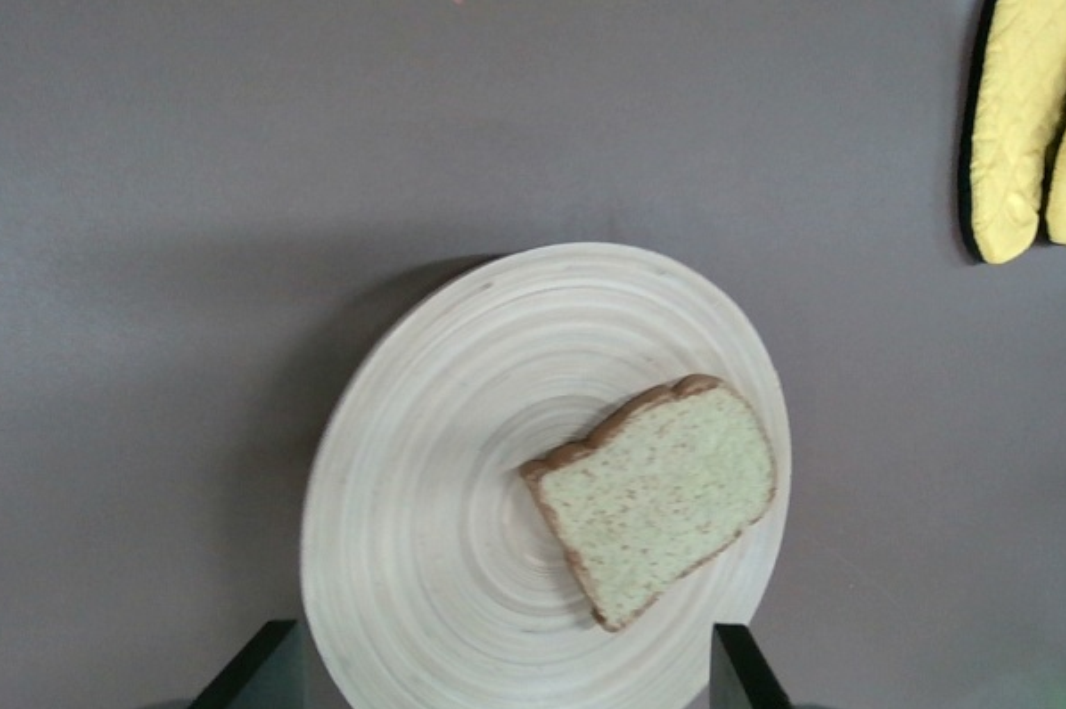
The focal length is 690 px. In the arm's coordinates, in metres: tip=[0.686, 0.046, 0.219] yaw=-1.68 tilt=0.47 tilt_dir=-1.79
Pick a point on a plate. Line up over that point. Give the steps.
Plate: at (457, 635)
Where the gripper would land: (356, 491)
Gap right in the picture ≈ 0.053 m
Gap up in the picture ≈ -0.094 m
Picture right, in the arm's axes = (cos(yaw), sin(yaw)) = (cos(-1.68), sin(-1.68)) = (-0.109, -0.994)
Picture up, in the arm's axes = (-sin(yaw), cos(yaw)) = (0.994, -0.109)
Move = gap right · picture right + gap up · picture up = 0.053 · (-0.109, -0.994) + (-0.094) · (0.994, -0.109) = (-0.099, -0.042) m
Target = tip + move = (0.686, 0.046) + (-0.099, -0.042) = (0.587, 0.004) m
Length of the move = √((-0.099)² + (-0.042)²) = 0.108 m
Lined up already (within 0.02 m)? 0.108 ≥ 0.02, so no
